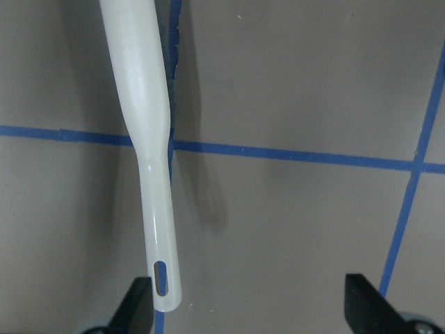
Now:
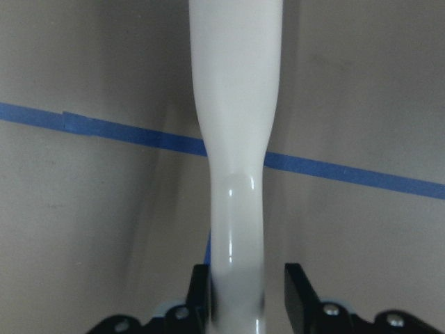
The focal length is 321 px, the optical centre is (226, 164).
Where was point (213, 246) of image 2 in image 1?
[143, 200]
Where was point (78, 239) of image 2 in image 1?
[80, 206]
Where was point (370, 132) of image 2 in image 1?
[255, 123]
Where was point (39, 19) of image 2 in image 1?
[38, 75]
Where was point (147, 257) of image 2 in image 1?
[123, 215]
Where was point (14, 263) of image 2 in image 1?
[43, 224]
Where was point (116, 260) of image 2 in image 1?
[104, 218]
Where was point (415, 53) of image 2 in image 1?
[277, 68]
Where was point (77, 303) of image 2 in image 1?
[84, 247]
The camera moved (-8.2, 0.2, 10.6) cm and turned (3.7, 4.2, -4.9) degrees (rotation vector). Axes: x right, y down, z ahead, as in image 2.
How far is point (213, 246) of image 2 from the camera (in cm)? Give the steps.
Same point in image 1: (143, 200)
Lens distortion: small
With the camera's turn undone = (143, 200) rotated by (-3.7, -4.2, 4.9) degrees = (113, 214)
Disparity in x = 113 − 213 = -100 px
Pixels from centre = 113 − 226 = -113 px
Depth = (focal length × move right − pixels from centre × move ahead) ÷ disparity = (321 × (-8.2) − (-113) × 10.6) ÷ (-100) = (-2632.2 − (-1197.8)) ÷ (-100) = -1434.4 ÷ (-100) = 14.3 cm
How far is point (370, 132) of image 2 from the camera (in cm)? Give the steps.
Same point in image 1: (255, 123)
Lens distortion: small
With the camera's turn undone = (255, 123) rotated by (-3.7, -4.2, 4.9) degrees = (234, 146)
Disparity in x = 234 − 370 = -136 px
Pixels from centre = 234 − 226 = 8 px
Depth = (focal length × move right − pixels from centre × move ahead) ÷ disparity = (321 × (-8.2) − 8 × 10.6) ÷ (-136) = (-2632.2 − 84.8) ÷ (-136) = -2717 ÷ (-136) = 20.0 cm
